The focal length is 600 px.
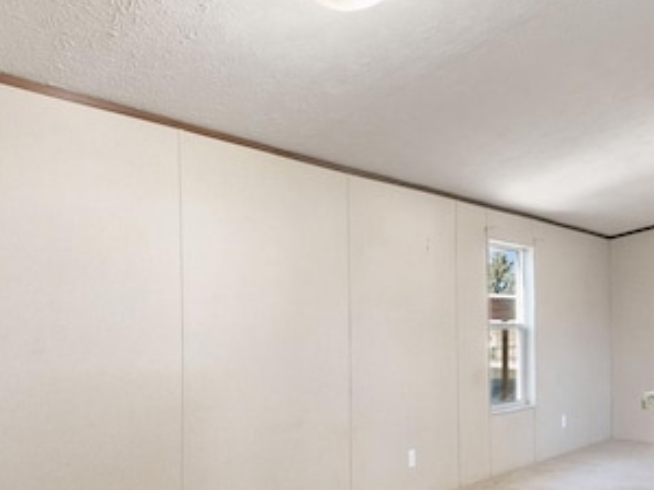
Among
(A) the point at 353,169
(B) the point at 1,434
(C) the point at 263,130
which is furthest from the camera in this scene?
(A) the point at 353,169

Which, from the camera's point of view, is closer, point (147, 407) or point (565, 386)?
point (147, 407)

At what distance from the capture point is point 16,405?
7.31 feet

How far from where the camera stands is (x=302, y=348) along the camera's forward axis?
3.54 meters

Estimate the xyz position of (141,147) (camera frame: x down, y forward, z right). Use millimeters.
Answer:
(-457, 2861, -902)

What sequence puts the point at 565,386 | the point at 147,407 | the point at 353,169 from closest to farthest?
the point at 147,407 < the point at 353,169 < the point at 565,386

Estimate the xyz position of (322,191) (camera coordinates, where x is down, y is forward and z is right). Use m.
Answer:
(-0.31, 3.83, -0.05)

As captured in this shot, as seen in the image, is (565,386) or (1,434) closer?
(1,434)

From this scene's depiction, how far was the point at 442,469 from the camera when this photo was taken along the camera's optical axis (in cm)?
452

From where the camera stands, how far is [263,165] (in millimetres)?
3471

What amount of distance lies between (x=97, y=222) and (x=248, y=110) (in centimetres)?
94

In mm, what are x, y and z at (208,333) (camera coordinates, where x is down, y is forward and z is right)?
(465, 3023, -623)

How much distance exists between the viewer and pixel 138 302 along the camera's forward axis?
2.73 m

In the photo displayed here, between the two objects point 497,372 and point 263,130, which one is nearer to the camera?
point 263,130

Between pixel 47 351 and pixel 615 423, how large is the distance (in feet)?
22.1

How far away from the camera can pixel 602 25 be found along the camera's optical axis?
9.17 feet

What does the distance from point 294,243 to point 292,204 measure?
0.76 ft

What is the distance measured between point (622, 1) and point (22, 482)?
304 cm

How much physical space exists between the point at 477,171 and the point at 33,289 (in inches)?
125

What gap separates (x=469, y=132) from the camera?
12.3 ft

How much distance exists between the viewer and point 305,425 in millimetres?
3479

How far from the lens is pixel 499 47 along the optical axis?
283cm

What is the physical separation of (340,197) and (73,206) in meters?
1.84
